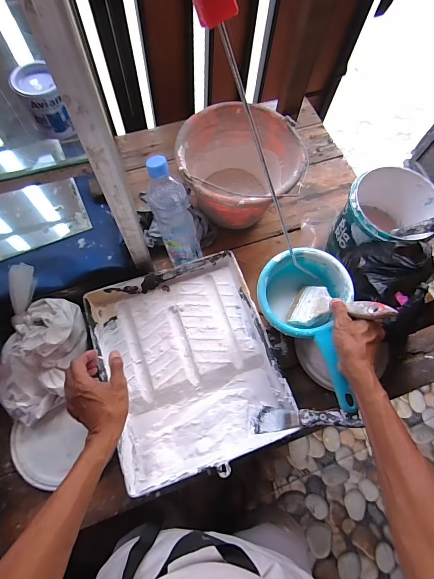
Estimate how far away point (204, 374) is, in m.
0.547
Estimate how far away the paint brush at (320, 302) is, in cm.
49.1
